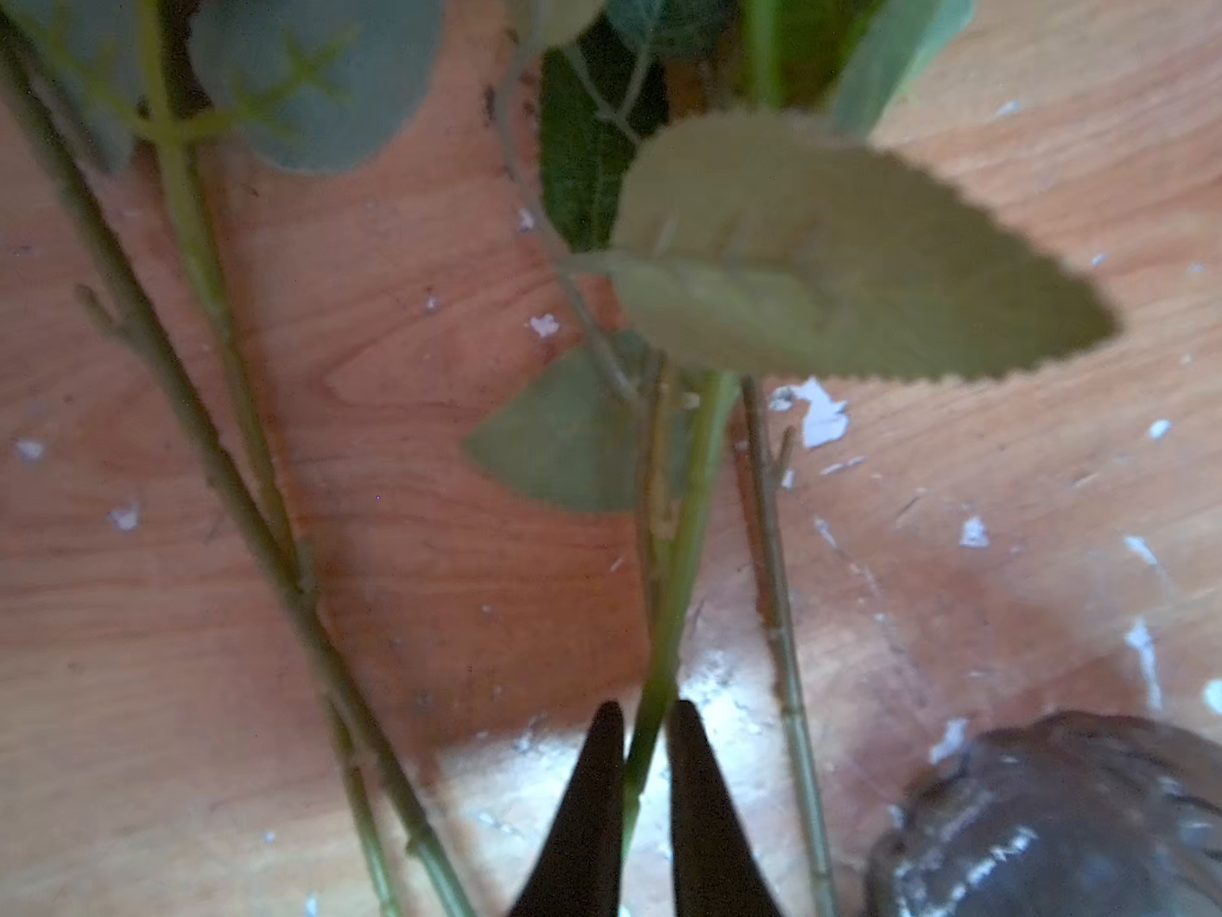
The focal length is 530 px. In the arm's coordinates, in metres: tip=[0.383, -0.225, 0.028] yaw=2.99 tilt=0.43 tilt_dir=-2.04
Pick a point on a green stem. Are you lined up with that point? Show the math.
Green stem: at (663, 645)
Where the gripper would land: (627, 686)
Offset right in the picture ≈ 0.005 m
Offset up in the picture ≈ 0.014 m
Picture right, in the arm's axes = (cos(yaw), sin(yaw)) = (cos(2.99), sin(2.99)) = (-0.989, 0.151)
Picture up, in the arm's axes = (-sin(yaw), cos(yaw)) = (-0.151, -0.989)
Move = offset right * picture right + offset up * picture up = 0.005 * (-0.989, 0.151) + 0.014 * (-0.151, -0.989) = (-0.007, -0.013) m
Target = tip + move = (0.383, -0.225) + (-0.007, -0.013) = (0.376, -0.238) m
Length of the move = sqrt((-0.007)^2 + (-0.013)^2) = 0.015 m
Lined up (within 0.02 m)? 0.015 < 0.02, so yes
